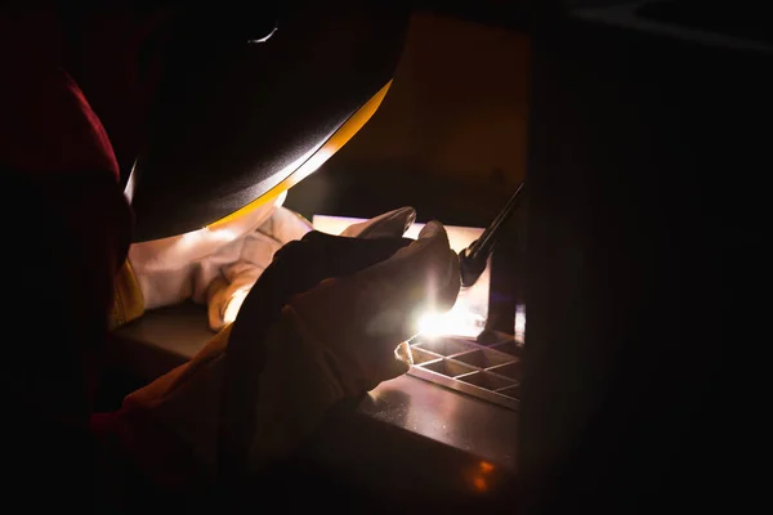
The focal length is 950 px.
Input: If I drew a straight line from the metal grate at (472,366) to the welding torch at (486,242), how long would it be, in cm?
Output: ~13.1 centimeters
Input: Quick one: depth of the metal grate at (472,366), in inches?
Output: ~37.6 inches
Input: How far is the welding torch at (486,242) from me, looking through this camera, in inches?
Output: ~36.0 inches
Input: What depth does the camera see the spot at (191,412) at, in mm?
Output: ~814 millimeters
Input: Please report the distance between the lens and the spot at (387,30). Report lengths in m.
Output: ~0.852 meters
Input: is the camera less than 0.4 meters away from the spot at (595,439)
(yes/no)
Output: No
